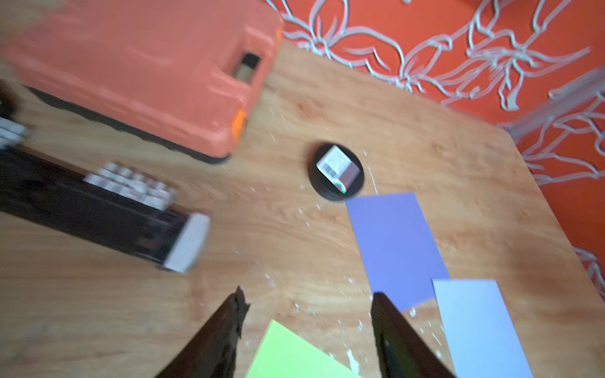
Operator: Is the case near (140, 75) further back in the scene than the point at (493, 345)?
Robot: no
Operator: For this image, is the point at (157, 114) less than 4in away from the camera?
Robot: no
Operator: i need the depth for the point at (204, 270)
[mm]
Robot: 202mm
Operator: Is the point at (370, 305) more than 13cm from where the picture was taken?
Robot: yes
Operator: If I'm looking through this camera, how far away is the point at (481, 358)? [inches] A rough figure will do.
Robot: 11in
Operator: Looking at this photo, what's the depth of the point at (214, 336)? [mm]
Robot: 70mm
